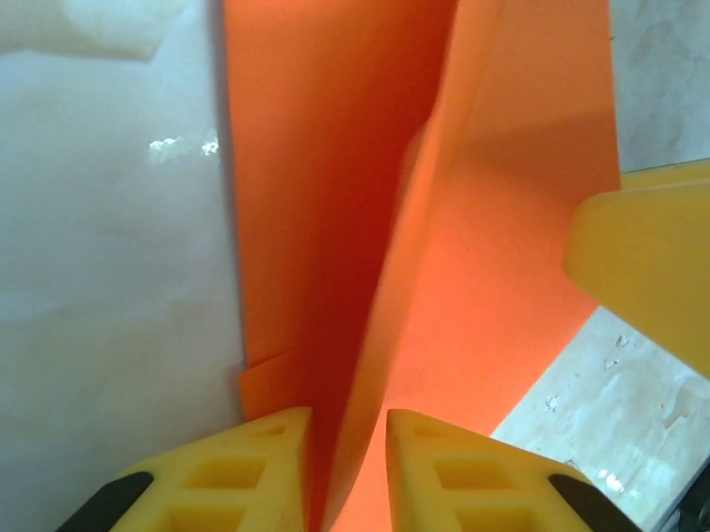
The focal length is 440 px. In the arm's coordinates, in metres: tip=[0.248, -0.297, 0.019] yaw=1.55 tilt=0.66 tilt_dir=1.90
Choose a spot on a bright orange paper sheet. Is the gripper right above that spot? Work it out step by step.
Bright orange paper sheet: pixel (419, 257)
Going straight down, the gripper lands at: (351, 428)
Gap right in the picture ≈ 0.018 m
Gap up in the picture ≈ 0.035 m
Picture right, in the arm's axes = (cos(yaw), sin(yaw)) = (cos(1.55), sin(1.55)) = (0.021, 1.000)
Picture up, in the arm's axes = (-sin(yaw), cos(yaw)) = (-1.000, 0.021)
Move = gap right · picture right + gap up · picture up = 0.018 · (0.021, 1.000) + 0.035 · (-1.000, 0.021) = (-0.035, 0.019) m
New position = tip + move = (0.248, -0.297) + (-0.035, 0.019) = (0.213, -0.278) m
Length of the move = √((-0.035)² + 0.019²) = 0.040 m
Lined up (within 0.02 m)? 0.040 ≥ 0.02, so no
